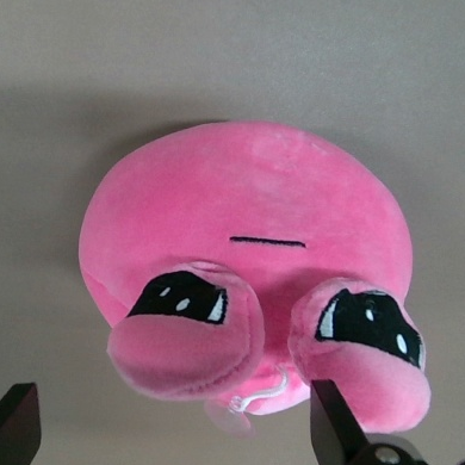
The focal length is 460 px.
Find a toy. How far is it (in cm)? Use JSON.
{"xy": [246, 252], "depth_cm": 20.3}
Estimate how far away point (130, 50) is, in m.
0.298
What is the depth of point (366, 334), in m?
0.168
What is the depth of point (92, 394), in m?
0.372
